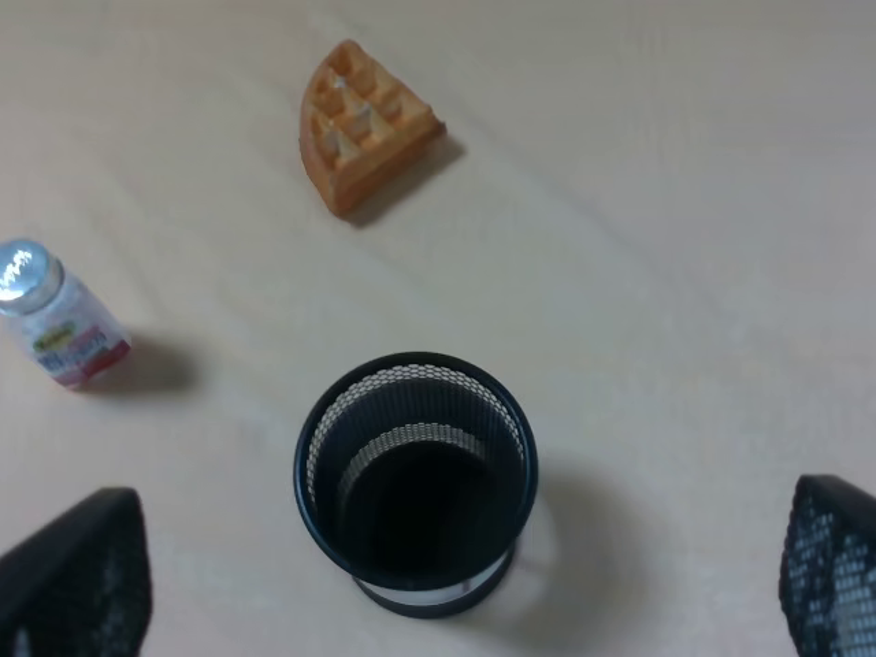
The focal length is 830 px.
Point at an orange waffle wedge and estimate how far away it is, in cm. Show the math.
Pixel: (366, 126)
Opposite edges: (307, 173), (399, 81)
Size in pixels = sqrt((399 - 307)**2 + (173 - 81)**2) = 130 px
Actual size ~ 7.4 cm
Depth = focal length * actual size / size in pixels = 830 * 7.4 / 130 = 47.2 cm
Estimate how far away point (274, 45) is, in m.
0.539
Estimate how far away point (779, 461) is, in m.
0.406
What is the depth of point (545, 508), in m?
0.396
